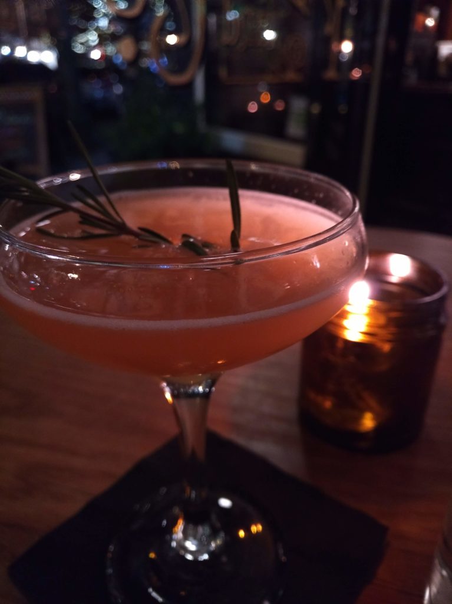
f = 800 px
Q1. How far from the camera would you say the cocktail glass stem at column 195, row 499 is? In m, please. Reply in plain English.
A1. The distance from the camera to the cocktail glass stem at column 195, row 499 is 0.311m.

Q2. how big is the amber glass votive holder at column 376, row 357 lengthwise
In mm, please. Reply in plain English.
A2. The real-world length of the amber glass votive holder at column 376, row 357 comes to approximately 77mm.

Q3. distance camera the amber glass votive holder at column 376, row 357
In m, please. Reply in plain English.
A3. The amber glass votive holder at column 376, row 357 lies at roughly 0.302m from the camera.

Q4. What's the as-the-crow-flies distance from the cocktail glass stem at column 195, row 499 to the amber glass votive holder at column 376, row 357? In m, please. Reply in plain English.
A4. Measured point to point, the cocktail glass stem at column 195, row 499 and the amber glass votive holder at column 376, row 357 are 0.088m apart.

